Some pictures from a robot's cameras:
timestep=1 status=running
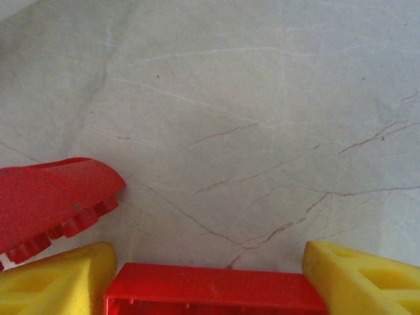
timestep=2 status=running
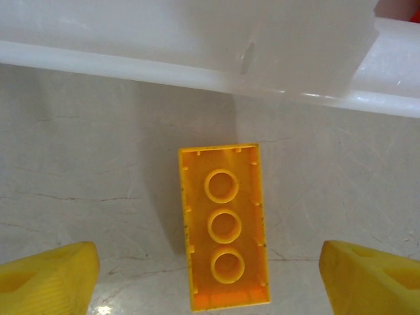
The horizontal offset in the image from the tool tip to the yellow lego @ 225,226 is 7 millimetres to the right.
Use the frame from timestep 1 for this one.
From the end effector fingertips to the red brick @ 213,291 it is 18 millimetres.
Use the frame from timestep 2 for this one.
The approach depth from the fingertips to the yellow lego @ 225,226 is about 13 millimetres.
